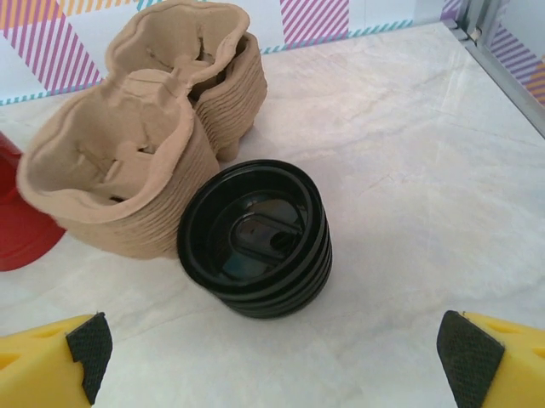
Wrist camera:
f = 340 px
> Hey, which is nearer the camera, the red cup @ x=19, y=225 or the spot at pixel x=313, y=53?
the red cup @ x=19, y=225
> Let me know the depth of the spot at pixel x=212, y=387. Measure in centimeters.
about 20.9 cm
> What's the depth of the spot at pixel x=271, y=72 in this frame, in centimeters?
about 40.7 cm
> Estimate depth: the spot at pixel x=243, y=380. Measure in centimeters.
about 20.9 cm
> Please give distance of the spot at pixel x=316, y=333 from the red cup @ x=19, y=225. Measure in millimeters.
about 245 mm
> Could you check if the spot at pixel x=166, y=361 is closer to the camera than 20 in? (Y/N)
Y
